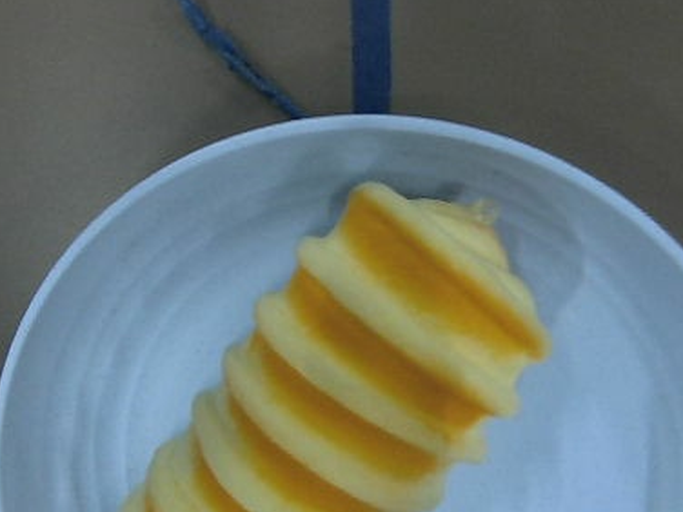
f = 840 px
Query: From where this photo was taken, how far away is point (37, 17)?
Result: about 22.5 cm
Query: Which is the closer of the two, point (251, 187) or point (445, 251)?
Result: point (445, 251)
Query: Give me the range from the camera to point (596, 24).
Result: about 20.3 cm
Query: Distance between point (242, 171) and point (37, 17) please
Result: about 7.5 cm
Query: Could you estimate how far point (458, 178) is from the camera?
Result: about 19.9 cm
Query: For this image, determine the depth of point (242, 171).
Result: about 20.2 cm
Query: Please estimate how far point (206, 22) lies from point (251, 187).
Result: about 4.5 cm
